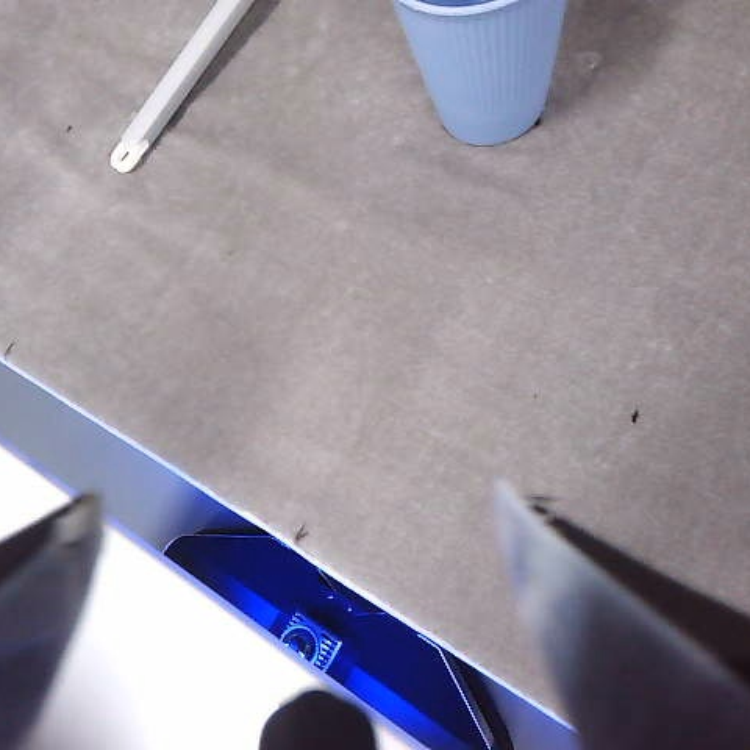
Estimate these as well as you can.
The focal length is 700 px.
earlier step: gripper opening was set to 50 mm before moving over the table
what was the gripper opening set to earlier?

50 mm

Sideways, where's the cup near [488, 61] compared to the fingertips? Use metres.

right 0.079

Given the wrist camera frame, should the end effector be moved up or down to point directly at the cup near [488, 61]?

up

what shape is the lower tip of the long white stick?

rounded, with a small slot

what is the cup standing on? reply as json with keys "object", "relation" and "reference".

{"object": "cup", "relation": "on", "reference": "grey-brown surface"}

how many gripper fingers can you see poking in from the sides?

there are two gripper fingers.

What advance is still needed to bring the fingertips level with the cup near [488, 61]? Use metres. Number only.

0.218

